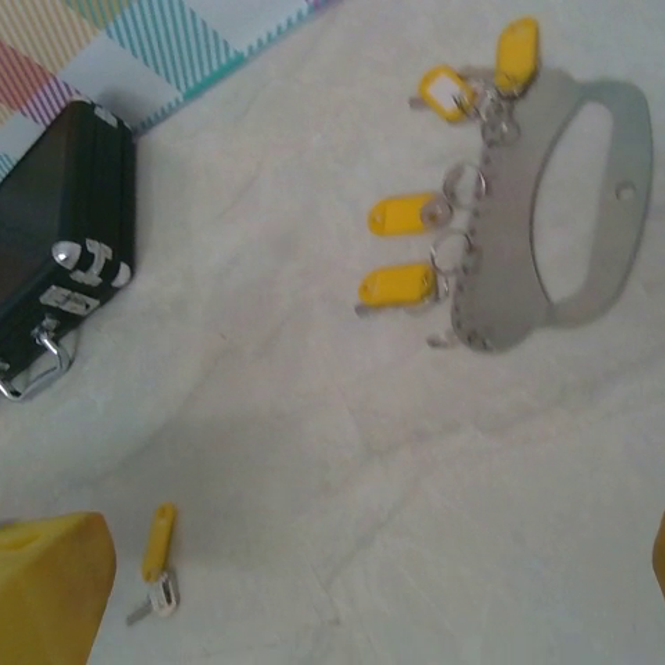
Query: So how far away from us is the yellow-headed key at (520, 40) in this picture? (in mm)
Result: 290
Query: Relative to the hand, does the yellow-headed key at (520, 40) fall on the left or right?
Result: right
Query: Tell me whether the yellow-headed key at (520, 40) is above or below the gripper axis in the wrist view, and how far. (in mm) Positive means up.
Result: +86
